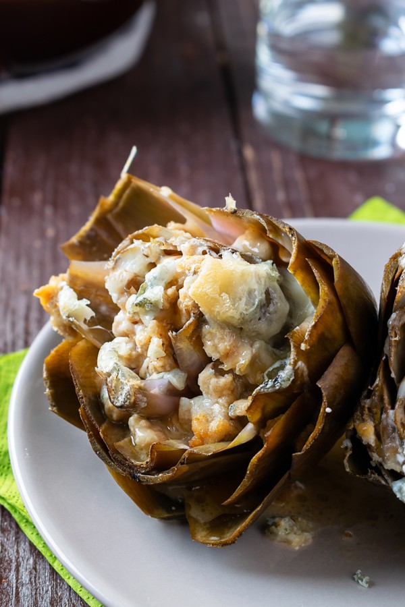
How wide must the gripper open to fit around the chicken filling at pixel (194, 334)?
0.062 m
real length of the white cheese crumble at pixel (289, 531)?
0.012 m or so.
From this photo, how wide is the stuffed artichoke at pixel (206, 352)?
I'd say 0.083 m.
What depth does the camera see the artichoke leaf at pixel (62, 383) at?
Approximately 0.334 m.
